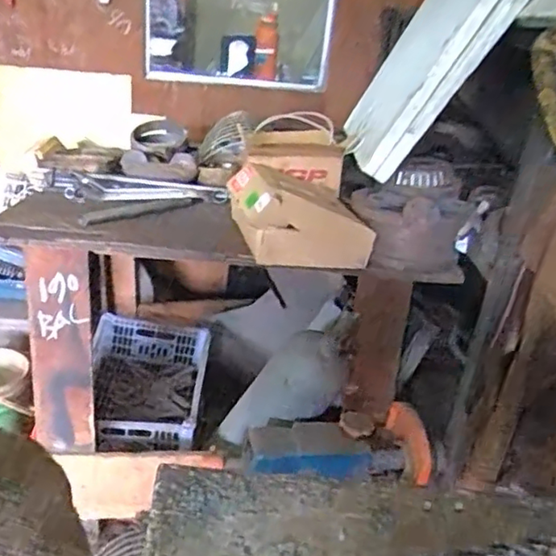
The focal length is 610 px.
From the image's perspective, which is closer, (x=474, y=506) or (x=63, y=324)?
(x=474, y=506)

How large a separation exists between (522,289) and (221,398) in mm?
1249

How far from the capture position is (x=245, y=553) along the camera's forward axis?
1.319 ft

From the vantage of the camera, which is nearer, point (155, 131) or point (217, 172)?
point (217, 172)

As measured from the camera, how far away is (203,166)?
1572mm

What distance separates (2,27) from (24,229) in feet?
3.817

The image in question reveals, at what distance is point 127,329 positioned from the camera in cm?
179.4

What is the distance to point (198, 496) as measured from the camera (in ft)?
1.418

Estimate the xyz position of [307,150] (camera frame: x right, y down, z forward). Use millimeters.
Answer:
(63, -274, 1313)

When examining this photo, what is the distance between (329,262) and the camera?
1.107m

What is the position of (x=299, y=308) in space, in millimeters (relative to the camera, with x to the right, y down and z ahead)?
(62, 88, 1816)

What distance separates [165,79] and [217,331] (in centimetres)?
89.8

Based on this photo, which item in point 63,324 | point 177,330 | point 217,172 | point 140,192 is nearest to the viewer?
point 63,324

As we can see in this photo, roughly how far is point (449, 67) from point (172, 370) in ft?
3.725

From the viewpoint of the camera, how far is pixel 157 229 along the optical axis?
121.0cm

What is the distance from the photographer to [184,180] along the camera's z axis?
1526 mm

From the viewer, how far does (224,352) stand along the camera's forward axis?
1.960 metres

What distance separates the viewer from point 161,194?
1.441 m

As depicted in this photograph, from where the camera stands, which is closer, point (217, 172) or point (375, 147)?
point (375, 147)

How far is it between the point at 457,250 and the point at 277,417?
49.4cm

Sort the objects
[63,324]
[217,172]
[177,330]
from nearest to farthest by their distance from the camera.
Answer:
[63,324]
[217,172]
[177,330]

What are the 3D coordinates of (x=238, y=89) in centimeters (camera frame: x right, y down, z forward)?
(-13.6, -65.9, 211.9)
